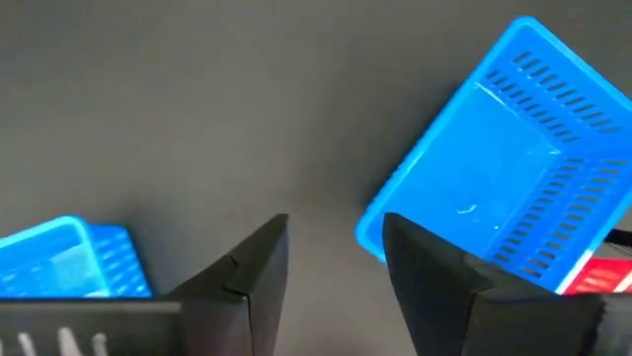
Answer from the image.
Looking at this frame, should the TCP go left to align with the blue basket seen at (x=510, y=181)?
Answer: No.
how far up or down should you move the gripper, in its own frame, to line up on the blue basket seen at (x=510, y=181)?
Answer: Down: 3.0 cm.
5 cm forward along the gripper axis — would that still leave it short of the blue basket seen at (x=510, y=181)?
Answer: Yes.
